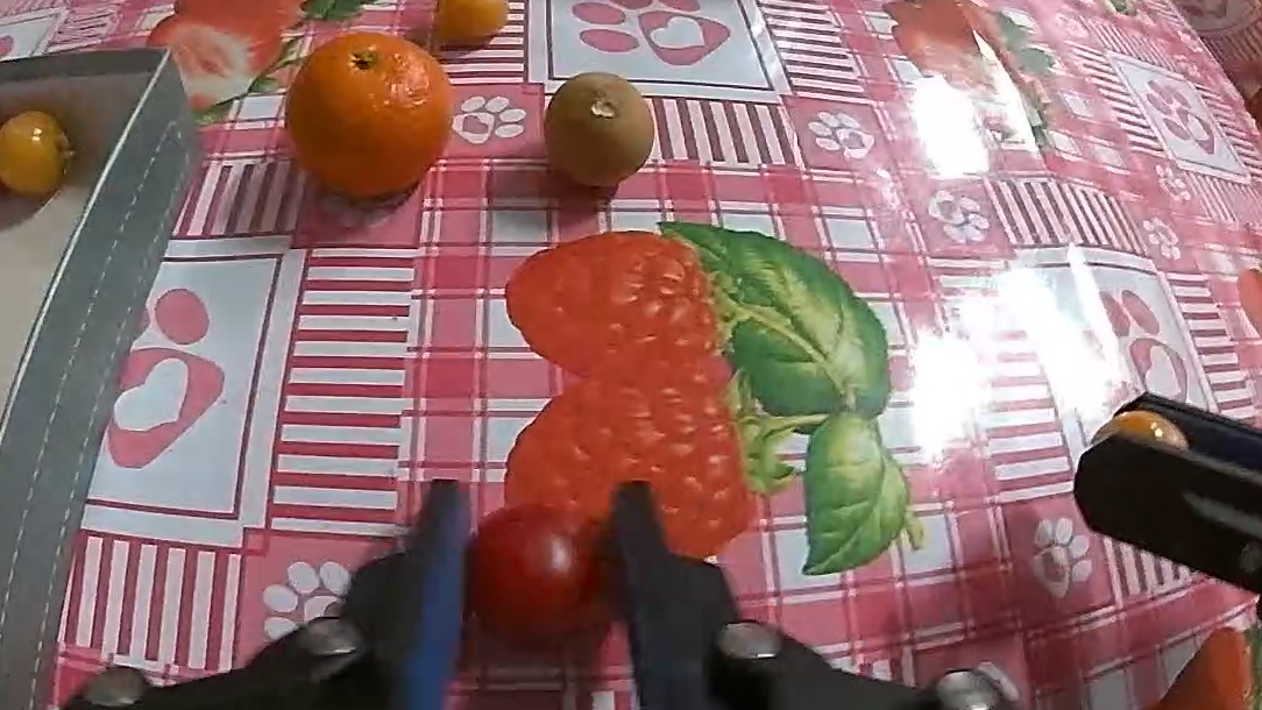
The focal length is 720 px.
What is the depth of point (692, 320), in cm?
15.4
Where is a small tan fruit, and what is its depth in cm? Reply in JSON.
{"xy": [602, 129], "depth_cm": 15.5}
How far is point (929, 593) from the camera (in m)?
0.122
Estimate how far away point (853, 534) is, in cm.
12.9
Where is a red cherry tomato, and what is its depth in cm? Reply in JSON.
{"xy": [531, 554], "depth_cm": 10.9}
